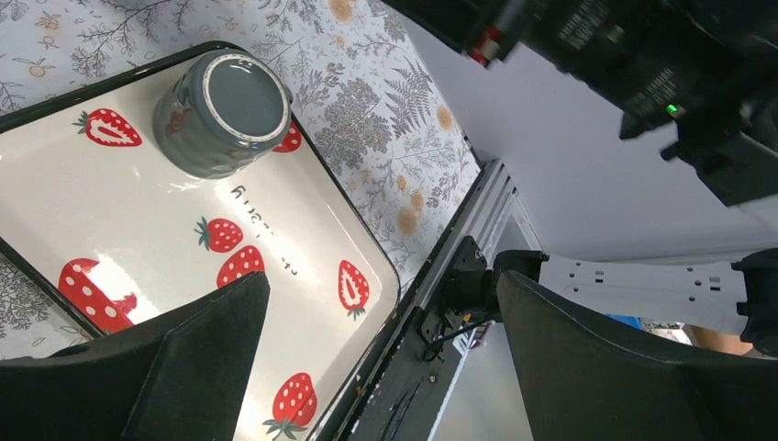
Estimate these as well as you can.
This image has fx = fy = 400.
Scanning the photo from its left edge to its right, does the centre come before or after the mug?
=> After.
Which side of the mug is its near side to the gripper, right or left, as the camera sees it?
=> Right.
